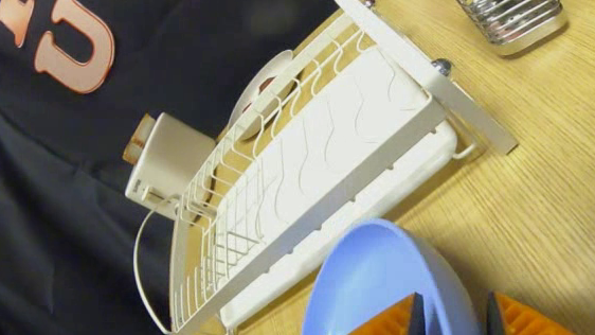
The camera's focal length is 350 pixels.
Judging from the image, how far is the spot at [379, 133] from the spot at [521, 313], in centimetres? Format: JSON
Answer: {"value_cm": 23.3}
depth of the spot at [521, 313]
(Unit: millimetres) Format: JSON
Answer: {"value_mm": 100}
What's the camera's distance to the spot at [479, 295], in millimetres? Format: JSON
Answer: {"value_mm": 157}
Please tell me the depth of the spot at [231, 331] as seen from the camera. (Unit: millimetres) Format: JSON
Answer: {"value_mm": 357}
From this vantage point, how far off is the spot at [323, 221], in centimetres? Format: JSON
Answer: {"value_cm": 20.0}
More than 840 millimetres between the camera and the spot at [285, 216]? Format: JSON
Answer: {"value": false}
